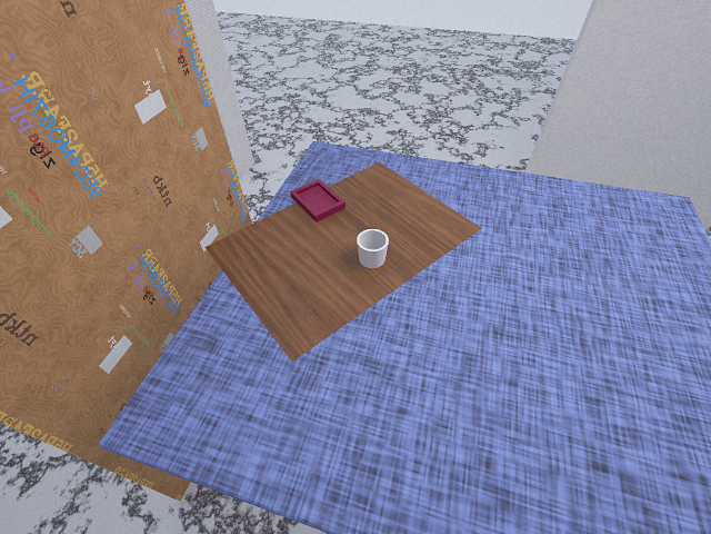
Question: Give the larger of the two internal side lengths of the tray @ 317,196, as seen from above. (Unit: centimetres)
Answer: 8.1

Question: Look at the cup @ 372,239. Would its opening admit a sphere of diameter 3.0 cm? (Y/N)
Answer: Y

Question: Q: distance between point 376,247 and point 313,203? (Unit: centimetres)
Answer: 17.6

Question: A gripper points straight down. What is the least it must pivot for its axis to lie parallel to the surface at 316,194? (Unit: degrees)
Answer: 89

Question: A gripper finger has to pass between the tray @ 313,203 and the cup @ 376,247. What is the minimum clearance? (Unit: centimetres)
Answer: 11.6

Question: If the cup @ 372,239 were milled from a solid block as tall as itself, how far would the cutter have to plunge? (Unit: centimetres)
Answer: 3.9

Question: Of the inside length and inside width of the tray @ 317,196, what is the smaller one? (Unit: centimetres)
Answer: 5.5

